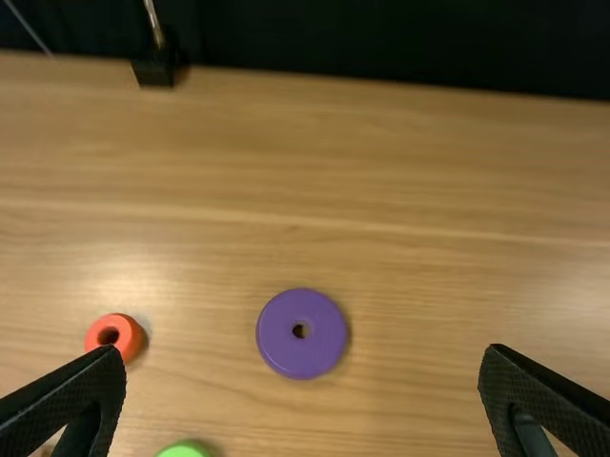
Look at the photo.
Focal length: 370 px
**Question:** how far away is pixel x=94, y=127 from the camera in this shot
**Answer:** Depth: 0.445 metres.

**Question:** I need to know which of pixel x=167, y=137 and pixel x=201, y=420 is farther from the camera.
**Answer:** pixel x=167, y=137

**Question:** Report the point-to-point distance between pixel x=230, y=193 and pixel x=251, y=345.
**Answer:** ~0.166 metres

